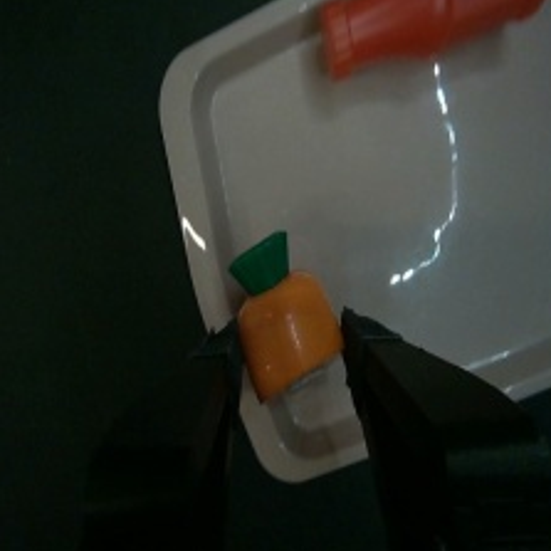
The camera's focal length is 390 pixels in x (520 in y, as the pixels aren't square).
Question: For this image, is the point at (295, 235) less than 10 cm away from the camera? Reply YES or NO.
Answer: NO

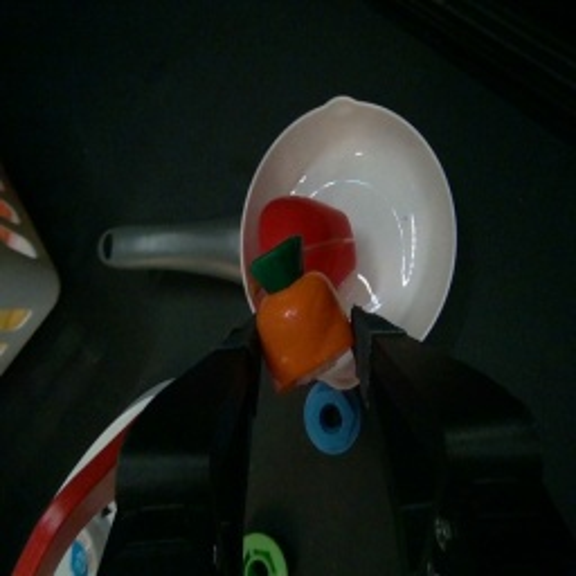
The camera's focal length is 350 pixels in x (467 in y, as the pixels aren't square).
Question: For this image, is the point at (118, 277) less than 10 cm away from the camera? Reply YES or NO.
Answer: NO

